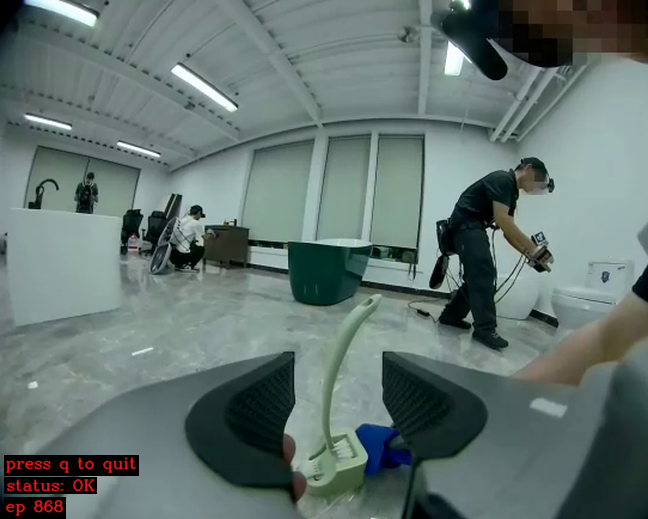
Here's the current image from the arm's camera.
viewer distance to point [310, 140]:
3.02 m
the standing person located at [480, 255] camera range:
0.88 m
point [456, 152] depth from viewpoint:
2.07 m
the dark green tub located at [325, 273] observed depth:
1.38 m
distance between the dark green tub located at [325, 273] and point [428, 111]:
2.84 m
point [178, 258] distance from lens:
2.14 m
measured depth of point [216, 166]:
3.77 m
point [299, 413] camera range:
0.41 m
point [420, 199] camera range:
2.39 m
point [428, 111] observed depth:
2.00 m
